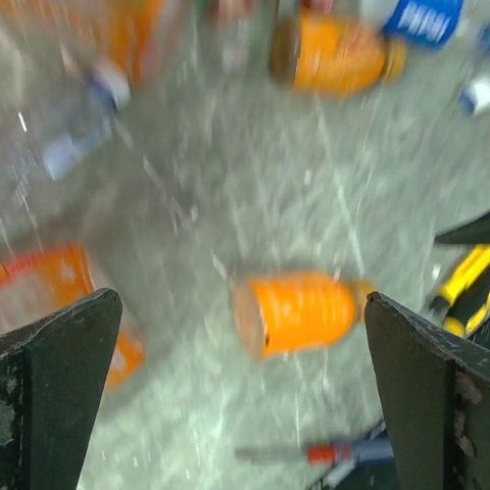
What is the remaining forward travel for the fingers to reach the orange label at (342, 53)?
A. 27.9 cm
B. 7.8 cm
C. 14.8 cm
Answer: A.
Report fingertip-to-yellow-handled screwdriver at (469, 310) range.
A. 22.5 cm
B. 33.5 cm
Answer: B.
Lateral shift needed to align the end effector with the orange label at (342, 53)?
A. left: 7.3 cm
B. right: 7.3 cm
Answer: B.
